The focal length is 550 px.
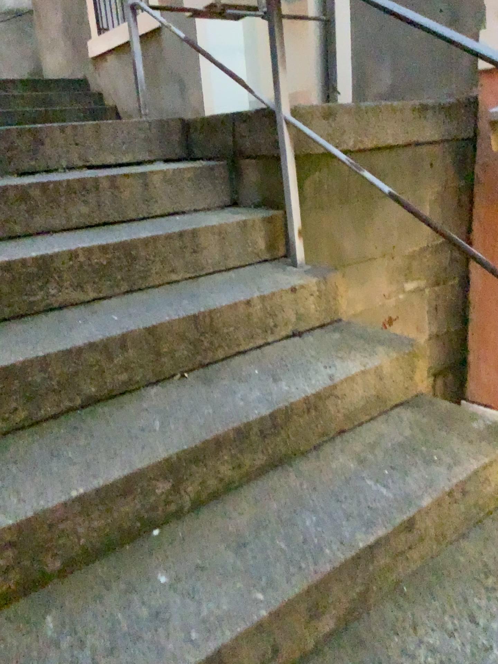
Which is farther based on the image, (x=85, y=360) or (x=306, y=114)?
(x=306, y=114)

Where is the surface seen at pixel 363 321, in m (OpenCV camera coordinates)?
(0.49, -0.01, 2.31)

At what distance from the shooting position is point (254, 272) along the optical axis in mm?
1866

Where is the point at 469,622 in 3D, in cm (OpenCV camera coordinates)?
(44, 60, 110)

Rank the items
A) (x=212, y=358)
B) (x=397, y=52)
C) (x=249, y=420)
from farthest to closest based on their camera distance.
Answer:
(x=397, y=52) > (x=212, y=358) > (x=249, y=420)

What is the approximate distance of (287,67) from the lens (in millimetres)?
3551

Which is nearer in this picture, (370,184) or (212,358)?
(212,358)

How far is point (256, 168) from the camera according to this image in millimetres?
2064

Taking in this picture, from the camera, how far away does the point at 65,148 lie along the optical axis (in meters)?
2.08

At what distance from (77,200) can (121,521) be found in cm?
114

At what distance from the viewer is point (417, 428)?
1483 millimetres

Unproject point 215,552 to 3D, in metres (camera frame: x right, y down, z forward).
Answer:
(-0.06, 0.45, 1.08)

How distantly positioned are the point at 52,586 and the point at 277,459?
1.83ft

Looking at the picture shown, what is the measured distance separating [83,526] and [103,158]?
5.11ft

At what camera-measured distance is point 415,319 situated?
252cm

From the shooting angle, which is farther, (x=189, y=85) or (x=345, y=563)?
(x=189, y=85)

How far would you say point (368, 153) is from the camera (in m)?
2.16

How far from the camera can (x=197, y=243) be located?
5.85ft

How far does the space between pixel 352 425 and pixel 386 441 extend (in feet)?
0.32

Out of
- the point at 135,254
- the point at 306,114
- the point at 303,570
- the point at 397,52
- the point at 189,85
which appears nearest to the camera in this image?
the point at 303,570

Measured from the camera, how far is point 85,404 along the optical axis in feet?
4.39

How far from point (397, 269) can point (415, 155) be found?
479 millimetres

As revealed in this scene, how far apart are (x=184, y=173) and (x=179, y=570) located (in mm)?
1442
